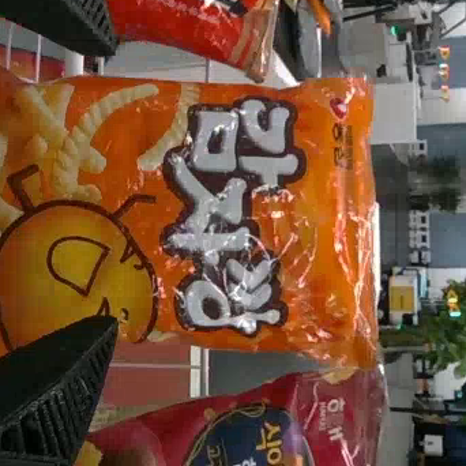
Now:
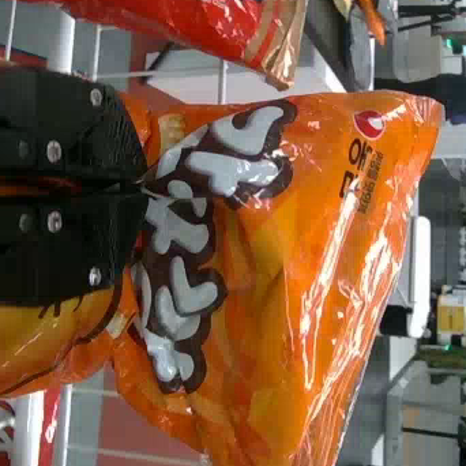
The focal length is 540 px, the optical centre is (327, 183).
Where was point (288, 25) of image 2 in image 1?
[262, 34]
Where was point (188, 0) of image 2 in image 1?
[189, 18]
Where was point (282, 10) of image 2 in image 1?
[258, 22]
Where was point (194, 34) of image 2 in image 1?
[193, 43]
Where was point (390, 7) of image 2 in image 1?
[335, 0]
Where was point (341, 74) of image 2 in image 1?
[290, 64]
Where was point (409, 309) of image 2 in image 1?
hidden
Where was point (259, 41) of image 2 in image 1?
[241, 47]
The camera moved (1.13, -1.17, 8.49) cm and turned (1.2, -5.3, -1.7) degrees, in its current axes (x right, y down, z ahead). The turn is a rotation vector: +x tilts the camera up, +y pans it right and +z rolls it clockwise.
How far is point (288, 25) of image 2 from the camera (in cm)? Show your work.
In image 1: (262, 34)
Lens distortion: small
Corrected for the turn = (262, 34) rotated by (-1.2, 5.3, 1.7) degrees = (317, 46)
Parallax in x = 317 - 288 = 29 px
Pixels from centre = 317 - 327 = -10 px
Depth = (focal length * move right - pixels from centre * move ahead) / parallax = (540 * 1.13 - (-10) * 8.49) / 29 = (610.2 - (-84.9)) / 29 = 695.1 / 29 = 24.0 cm
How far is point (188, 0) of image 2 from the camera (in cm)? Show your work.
In image 1: (189, 18)
Lens distortion: small
Corrected for the turn = (189, 18) rotated by (-1.2, 5.3, 1.7) degrees = (246, 30)
Parallax in x = 246 - 188 = 58 px
Pixels from centre = 246 - 327 = -81 px
Depth = (focal length * move right - pixels from centre * move ahead) / parallax = (540 * 1.13 - (-81) * 8.49) / 58 = (610.2 - (-687.69)) / 58 = 1297.89 / 58 = 22.4 cm
